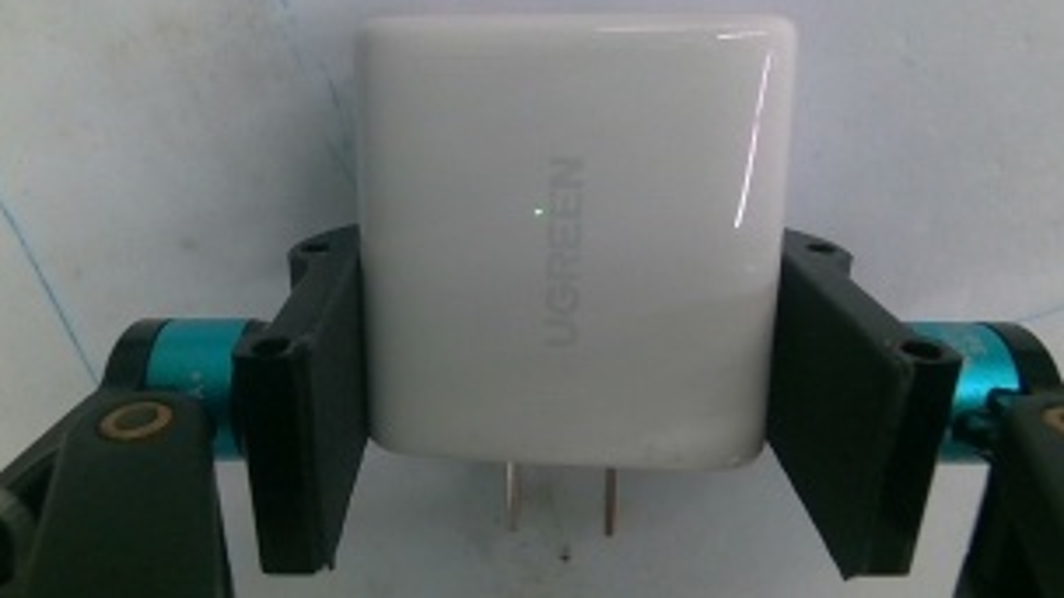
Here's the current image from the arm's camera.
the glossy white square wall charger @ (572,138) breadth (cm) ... 4.0
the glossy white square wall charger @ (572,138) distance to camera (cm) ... 7.0
